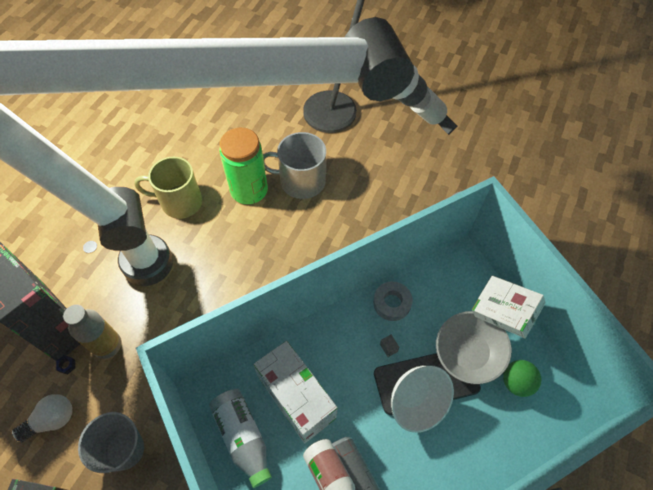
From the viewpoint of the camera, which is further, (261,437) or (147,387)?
(147,387)

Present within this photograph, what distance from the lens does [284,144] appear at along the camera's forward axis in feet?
3.306

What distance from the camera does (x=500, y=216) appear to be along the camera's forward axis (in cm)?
87.3

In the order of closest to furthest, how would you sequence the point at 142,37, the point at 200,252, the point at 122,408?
the point at 122,408 < the point at 200,252 < the point at 142,37

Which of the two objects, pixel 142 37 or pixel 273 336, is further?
pixel 142 37

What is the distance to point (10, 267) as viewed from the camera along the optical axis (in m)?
0.752

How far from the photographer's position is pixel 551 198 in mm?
1045

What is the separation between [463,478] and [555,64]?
93.7 centimetres

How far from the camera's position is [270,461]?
803 millimetres

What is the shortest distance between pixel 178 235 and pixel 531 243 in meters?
0.619

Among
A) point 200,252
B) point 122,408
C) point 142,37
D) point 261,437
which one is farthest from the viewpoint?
point 142,37

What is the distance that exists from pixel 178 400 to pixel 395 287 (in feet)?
1.307

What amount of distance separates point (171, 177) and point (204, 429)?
0.471m

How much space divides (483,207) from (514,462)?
40.6cm

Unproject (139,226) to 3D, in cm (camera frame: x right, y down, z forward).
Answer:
(-28.2, -2.8, 80.6)

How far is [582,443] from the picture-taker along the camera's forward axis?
76.4 cm

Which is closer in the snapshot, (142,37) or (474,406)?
(474,406)

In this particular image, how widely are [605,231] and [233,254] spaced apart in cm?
70.0

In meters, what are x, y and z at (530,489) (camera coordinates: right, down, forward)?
(0.242, 0.291, 0.634)

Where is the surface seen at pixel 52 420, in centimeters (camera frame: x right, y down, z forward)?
(-40.5, 25.9, 78.9)

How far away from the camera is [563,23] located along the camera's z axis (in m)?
1.298

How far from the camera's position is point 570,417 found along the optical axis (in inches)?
33.01

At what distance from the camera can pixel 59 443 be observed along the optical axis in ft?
2.676
